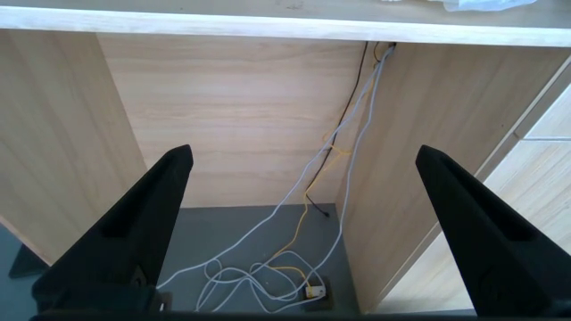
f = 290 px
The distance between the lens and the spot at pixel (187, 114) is 94 cm.
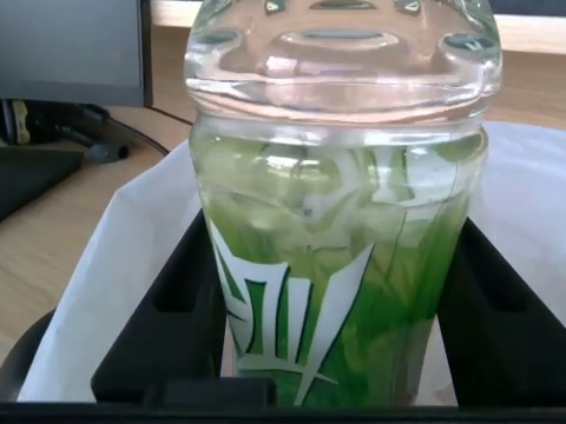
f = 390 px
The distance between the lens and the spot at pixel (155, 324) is 8 cm.
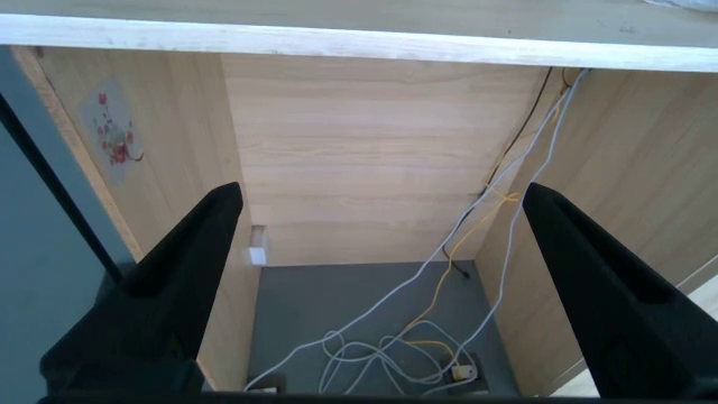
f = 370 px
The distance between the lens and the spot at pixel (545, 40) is 24 cm.
